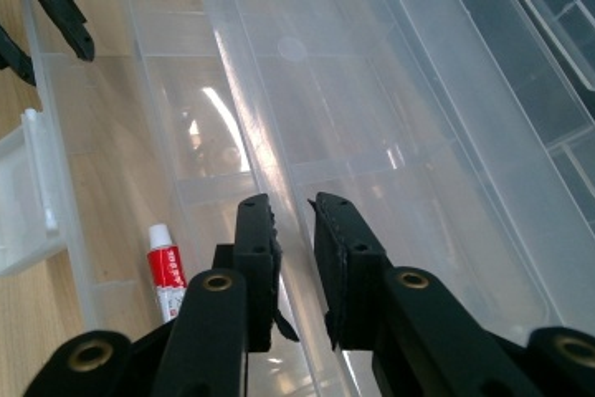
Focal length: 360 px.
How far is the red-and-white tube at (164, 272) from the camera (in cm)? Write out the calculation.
Physical size ≈ 1.9 cm
Opposite edges: (153, 275), (181, 268)
Size in the image = √((181 - 153)² + (275 - 268)²) = 29 px
Distance = focal length · physical size / size in the image = 360 · 1.9 / 29 = 23.6 cm
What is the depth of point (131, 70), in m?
0.31
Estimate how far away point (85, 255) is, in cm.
15.8
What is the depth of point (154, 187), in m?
0.28
